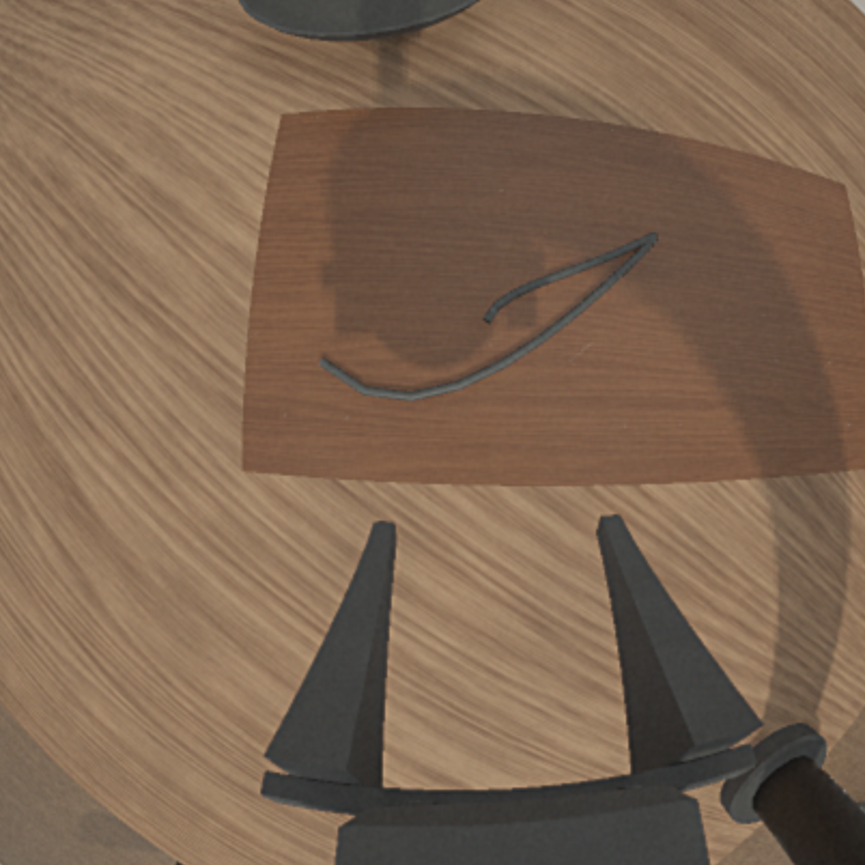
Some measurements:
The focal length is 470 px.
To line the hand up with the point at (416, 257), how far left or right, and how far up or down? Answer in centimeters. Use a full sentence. The gripper is lined up with the point at (416, 257) once it moves 3.2 cm left and 3.8 cm up.
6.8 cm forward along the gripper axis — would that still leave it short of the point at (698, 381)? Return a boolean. True
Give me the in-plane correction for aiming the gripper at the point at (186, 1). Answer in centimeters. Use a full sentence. Relative to where the gripper currently aims, the point at (186, 1) lies 22.4 cm left and 23.3 cm up.
